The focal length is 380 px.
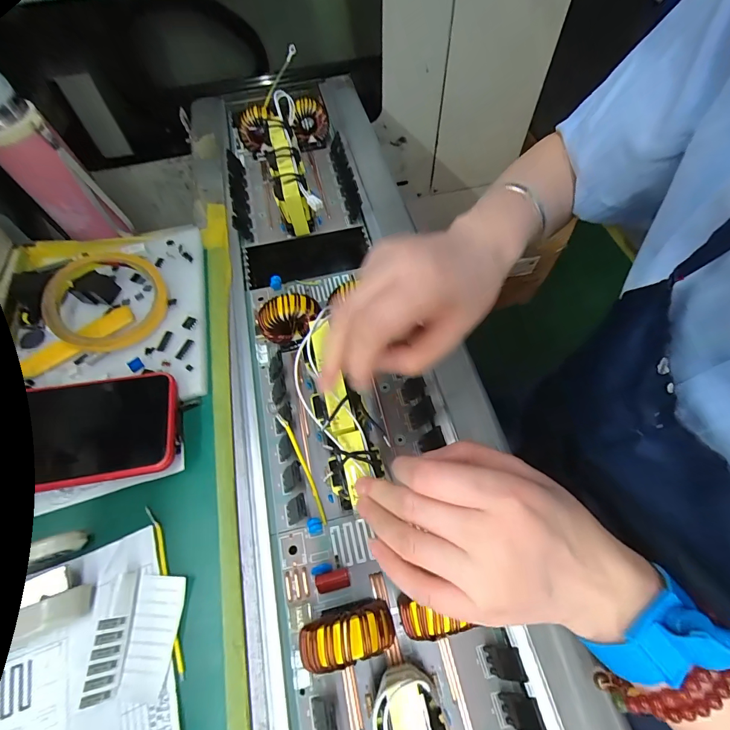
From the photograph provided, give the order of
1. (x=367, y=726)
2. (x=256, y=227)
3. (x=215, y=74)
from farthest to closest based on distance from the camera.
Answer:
(x=215, y=74) → (x=256, y=227) → (x=367, y=726)

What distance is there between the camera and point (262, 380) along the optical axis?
1.066ft

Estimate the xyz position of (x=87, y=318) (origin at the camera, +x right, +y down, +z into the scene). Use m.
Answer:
(-0.254, -0.043, 0.345)

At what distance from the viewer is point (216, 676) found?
0.720 feet

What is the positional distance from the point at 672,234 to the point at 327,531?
295mm

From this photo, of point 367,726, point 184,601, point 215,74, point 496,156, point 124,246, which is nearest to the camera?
point 367,726

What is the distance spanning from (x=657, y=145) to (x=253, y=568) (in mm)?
372

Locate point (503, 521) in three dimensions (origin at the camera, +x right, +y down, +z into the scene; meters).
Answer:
(0.061, 0.069, 0.165)

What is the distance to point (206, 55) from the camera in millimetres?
746

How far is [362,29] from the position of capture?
2.432 feet

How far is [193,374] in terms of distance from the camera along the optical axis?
0.304 m

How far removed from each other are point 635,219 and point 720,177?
121mm

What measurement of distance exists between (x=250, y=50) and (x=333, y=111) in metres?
0.457

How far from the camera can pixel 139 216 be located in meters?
0.616

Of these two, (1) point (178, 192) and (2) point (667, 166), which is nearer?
(2) point (667, 166)

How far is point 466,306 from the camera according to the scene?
8.15 inches

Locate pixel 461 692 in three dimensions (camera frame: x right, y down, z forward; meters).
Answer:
(0.057, 0.193, 0.222)

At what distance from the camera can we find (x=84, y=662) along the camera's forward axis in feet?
0.746

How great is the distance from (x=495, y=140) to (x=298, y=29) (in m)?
0.394

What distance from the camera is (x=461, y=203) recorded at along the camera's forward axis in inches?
30.46

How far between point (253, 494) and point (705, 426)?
282 mm

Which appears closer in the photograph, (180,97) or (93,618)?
(93,618)

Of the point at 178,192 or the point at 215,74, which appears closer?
the point at 178,192
